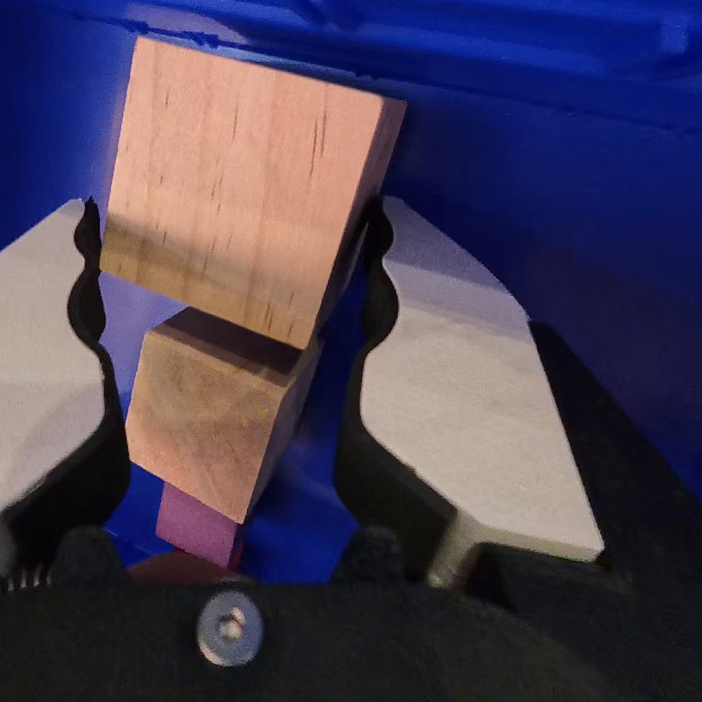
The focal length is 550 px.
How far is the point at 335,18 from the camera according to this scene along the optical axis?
77mm

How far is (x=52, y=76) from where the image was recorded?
146 mm

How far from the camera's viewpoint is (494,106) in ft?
0.438

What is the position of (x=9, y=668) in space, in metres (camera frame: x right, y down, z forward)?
(-0.029, 0.026, 0.047)

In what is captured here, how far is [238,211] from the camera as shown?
0.102 meters

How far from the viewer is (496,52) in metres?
0.082

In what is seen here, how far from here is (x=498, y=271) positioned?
0.492ft

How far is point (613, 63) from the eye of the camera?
7.9 cm

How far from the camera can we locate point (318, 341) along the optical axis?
0.529 ft

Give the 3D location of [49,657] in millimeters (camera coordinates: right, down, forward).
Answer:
(-26, 26, 48)

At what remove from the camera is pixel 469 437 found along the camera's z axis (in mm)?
78
